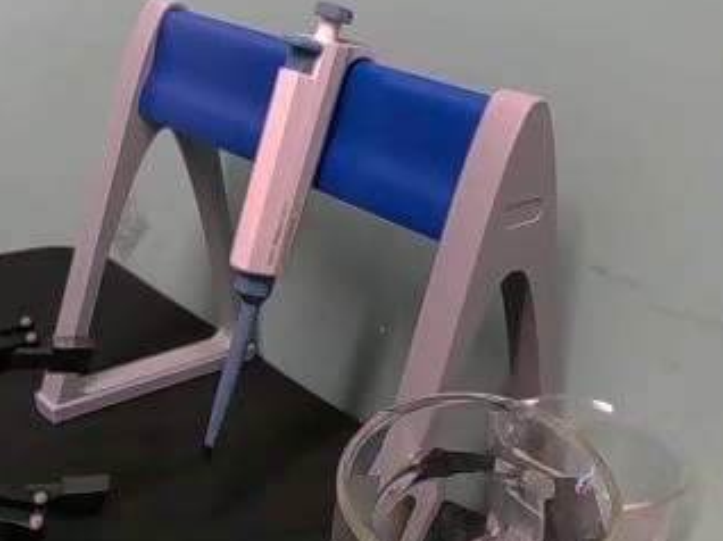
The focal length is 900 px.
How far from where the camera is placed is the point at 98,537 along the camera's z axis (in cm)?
50.7

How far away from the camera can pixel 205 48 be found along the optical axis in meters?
0.523

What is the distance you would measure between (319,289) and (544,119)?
0.299 meters

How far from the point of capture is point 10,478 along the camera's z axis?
0.549m

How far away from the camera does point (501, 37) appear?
0.488 metres

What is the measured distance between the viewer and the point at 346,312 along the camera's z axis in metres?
0.634

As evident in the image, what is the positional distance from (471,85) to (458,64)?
0.016 m

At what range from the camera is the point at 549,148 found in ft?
1.291

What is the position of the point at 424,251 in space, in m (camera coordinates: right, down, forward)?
(0.040, -0.013, 0.567)

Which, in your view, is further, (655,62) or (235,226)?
(235,226)

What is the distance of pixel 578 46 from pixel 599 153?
5.7cm

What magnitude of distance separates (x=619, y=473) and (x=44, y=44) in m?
0.713

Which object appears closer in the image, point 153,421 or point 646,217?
point 646,217

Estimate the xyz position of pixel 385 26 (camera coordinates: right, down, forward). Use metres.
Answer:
(0.015, -0.152, 0.551)

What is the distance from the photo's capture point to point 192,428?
2.020ft

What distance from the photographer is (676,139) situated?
0.424 m

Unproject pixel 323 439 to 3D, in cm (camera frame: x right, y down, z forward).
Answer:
(-2.5, 11.5, 61.9)

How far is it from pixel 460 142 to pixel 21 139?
28.18 inches

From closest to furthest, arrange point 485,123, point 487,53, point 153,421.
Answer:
1. point 485,123
2. point 487,53
3. point 153,421

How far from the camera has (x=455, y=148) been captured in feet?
1.313

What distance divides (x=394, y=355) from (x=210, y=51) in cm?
23.1

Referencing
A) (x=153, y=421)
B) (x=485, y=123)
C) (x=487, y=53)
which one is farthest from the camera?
(x=153, y=421)

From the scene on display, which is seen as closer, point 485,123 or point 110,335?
point 485,123
